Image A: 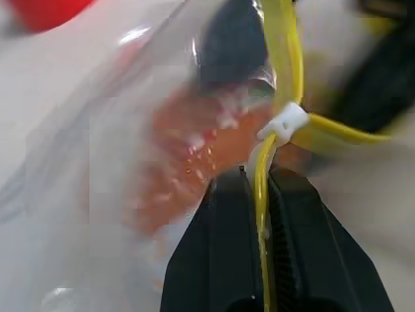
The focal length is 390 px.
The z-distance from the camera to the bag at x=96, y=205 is 20 cm.
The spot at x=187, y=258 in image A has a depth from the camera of 7 cm.
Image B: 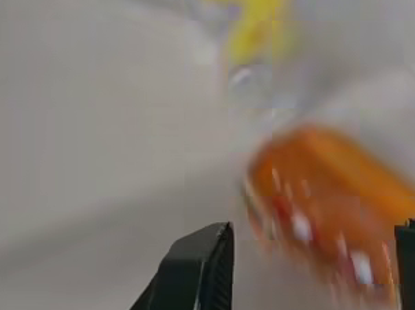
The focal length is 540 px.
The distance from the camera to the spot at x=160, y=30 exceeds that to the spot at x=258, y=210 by 5 cm.
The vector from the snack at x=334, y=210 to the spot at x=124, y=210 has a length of 7 cm.
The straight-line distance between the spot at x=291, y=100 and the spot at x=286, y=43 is 3 cm.
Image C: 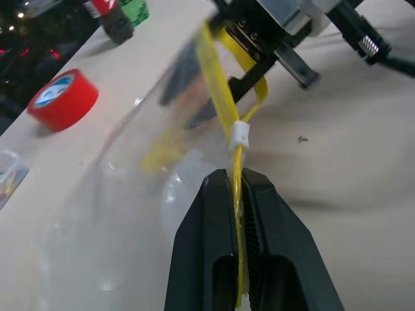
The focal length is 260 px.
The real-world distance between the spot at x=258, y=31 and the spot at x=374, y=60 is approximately 7 cm.
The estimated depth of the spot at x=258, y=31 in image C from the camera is 15 cm.
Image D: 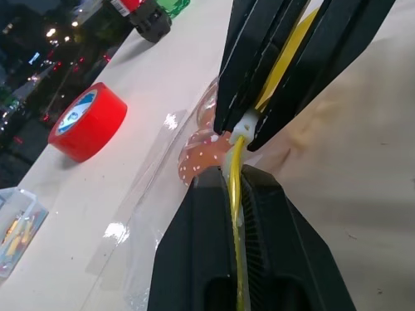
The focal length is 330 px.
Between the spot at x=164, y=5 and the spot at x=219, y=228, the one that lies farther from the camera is the spot at x=164, y=5.
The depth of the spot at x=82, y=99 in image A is 28 cm.
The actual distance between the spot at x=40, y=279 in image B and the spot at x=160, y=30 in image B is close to 12 cm.
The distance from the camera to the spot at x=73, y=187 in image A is 22 cm.
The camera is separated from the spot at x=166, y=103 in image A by 23 cm.
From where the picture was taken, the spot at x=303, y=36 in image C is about 15 cm away.
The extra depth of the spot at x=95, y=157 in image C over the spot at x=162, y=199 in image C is 10 cm.
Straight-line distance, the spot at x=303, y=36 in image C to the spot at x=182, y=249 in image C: 14 cm.
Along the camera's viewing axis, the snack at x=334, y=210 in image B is 16 cm out.
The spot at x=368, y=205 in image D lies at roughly 14 cm from the camera.
